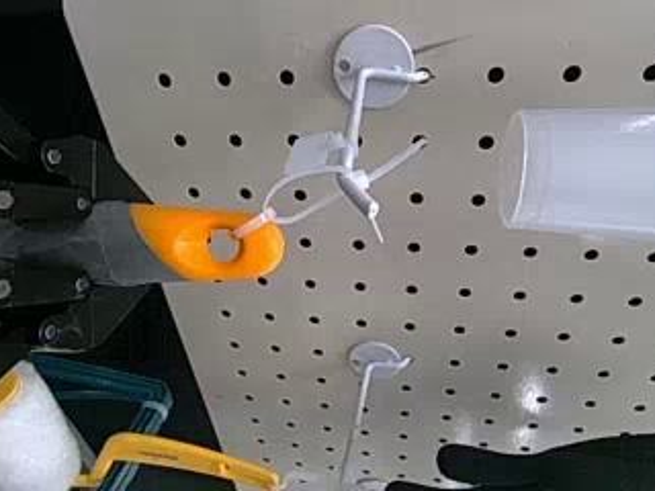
Does the spot at (559, 123) sit beyond the 6 centimeters mark from the camera? Reply YES or NO. Answer: YES
The spot at (273, 451) is further than the spot at (197, 134) by how much? Answer: 15.8 centimeters
Please compare the spot at (330, 115) and the spot at (653, 332) and say which is nearer to the camera. Answer: the spot at (330, 115)
